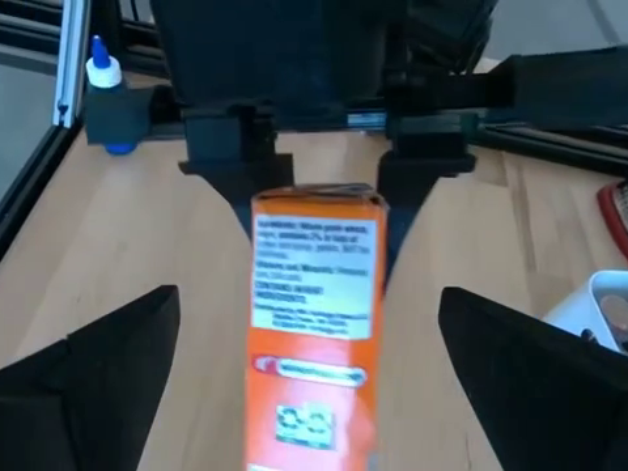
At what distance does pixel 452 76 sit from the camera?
0.478ft

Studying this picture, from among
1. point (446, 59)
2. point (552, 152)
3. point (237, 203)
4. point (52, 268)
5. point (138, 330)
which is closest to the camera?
point (138, 330)

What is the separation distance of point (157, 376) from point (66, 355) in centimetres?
2.7

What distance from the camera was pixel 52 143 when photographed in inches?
15.99

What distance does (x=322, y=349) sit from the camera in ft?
0.419

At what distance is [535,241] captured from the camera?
1.516 feet

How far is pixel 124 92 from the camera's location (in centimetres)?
15.0

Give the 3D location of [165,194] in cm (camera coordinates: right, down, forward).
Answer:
(-14.5, -4.0, 40.1)

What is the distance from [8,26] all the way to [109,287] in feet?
1.196

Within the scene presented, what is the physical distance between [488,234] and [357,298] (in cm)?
36.9

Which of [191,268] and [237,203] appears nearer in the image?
[237,203]

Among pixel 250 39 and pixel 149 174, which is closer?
pixel 250 39

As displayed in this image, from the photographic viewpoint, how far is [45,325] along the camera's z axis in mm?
313

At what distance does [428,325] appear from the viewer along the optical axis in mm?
384

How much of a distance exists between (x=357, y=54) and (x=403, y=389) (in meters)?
0.310

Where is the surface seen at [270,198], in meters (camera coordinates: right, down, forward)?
(-0.014, -0.012, 0.132)

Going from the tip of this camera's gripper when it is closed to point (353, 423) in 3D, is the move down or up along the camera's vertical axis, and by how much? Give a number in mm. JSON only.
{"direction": "down", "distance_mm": 38}

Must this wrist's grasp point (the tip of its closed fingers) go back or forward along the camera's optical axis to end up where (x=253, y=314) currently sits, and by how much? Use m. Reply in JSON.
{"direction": "forward", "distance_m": 0.022}

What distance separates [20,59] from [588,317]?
0.652 m

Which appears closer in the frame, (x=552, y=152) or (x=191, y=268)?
(x=191, y=268)

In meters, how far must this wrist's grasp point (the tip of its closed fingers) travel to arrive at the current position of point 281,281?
0.023

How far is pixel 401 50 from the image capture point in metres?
0.138

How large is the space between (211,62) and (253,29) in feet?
0.041

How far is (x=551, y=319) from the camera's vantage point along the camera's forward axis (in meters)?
0.381

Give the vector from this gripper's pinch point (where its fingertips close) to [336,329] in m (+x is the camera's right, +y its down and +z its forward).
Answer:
(0.007, 0.010, 0.017)

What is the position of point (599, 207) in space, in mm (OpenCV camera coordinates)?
(320, -32, 508)

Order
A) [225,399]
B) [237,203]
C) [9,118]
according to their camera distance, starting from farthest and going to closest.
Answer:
[9,118] > [225,399] > [237,203]
